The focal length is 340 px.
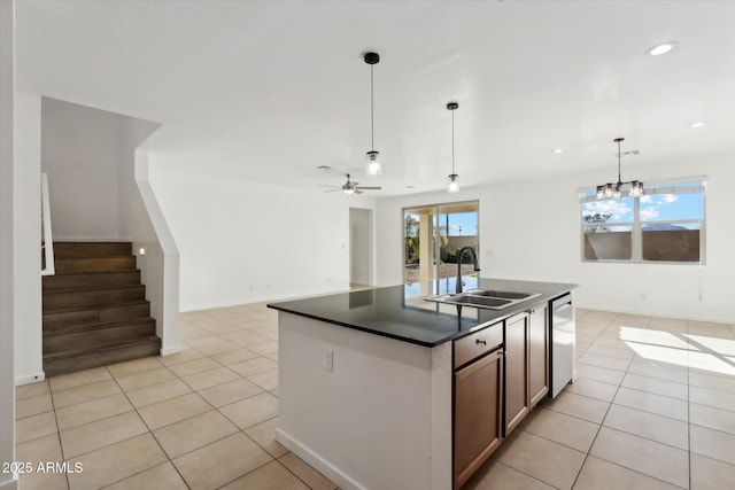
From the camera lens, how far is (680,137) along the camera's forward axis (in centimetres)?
418

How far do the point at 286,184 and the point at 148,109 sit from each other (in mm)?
4028

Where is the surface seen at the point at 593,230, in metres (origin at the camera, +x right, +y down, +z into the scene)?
(4.15, -0.27, 6.29)

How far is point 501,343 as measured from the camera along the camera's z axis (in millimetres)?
1934

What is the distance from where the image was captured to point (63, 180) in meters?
5.34

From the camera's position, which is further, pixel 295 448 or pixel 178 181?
pixel 178 181

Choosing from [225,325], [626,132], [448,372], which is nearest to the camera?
[448,372]

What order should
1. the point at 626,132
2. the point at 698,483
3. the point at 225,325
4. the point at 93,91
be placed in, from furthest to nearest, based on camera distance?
1. the point at 225,325
2. the point at 626,132
3. the point at 93,91
4. the point at 698,483

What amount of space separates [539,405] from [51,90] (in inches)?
185

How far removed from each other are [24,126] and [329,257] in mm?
6206

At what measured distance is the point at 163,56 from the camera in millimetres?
2354

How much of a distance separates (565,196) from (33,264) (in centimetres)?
766

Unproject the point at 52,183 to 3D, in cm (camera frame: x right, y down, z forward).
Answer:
(-485, -95, 525)

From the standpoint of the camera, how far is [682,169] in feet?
17.7

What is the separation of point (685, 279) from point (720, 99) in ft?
11.6

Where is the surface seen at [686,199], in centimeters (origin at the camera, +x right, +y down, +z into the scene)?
(507, -73, 544)

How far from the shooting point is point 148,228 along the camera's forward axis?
4.25 m

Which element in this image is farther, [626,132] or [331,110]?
[626,132]

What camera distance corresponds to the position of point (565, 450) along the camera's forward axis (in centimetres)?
207

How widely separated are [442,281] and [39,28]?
11.0 ft

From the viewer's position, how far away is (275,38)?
2137 millimetres

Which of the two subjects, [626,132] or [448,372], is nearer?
[448,372]

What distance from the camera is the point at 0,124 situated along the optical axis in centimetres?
173
